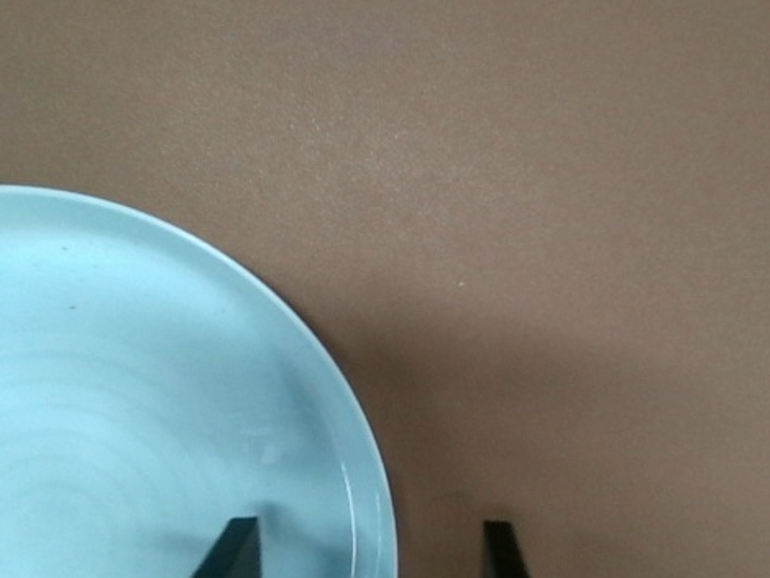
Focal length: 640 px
Check whether the plate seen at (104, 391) sits less than 0.04 m away from the jaw tips. Return a boolean.
false
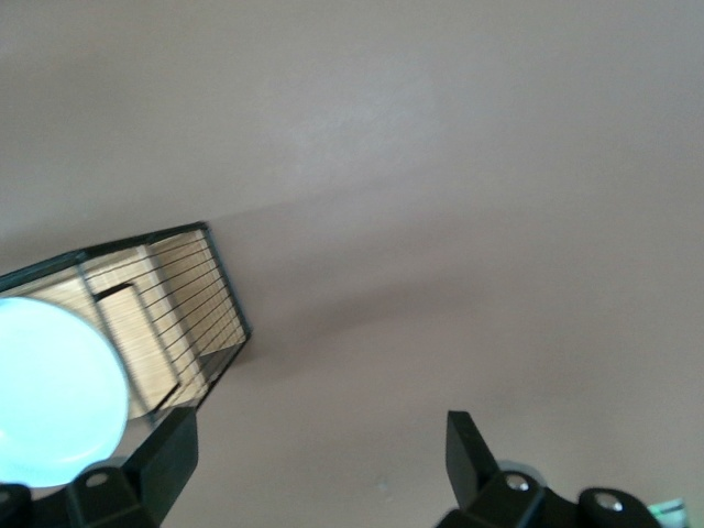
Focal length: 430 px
Check whether the blue plate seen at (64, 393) sits less than 0.2 m away from the jaw tips. Return a boolean.
false
